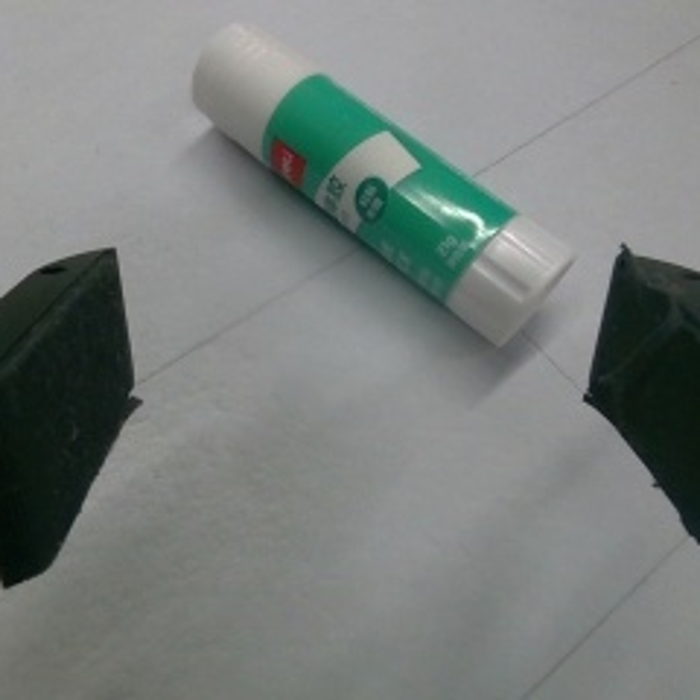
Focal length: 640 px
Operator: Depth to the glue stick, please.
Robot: That's 12.6 cm.
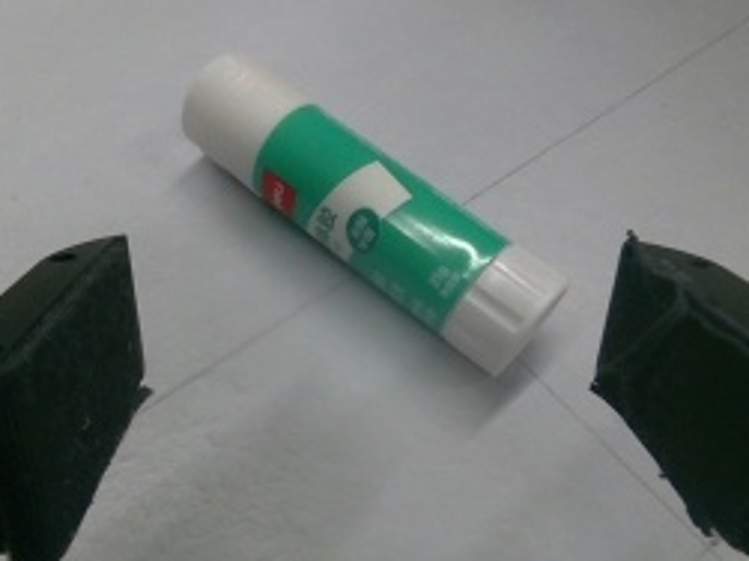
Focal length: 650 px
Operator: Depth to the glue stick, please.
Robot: That's 13.1 cm.
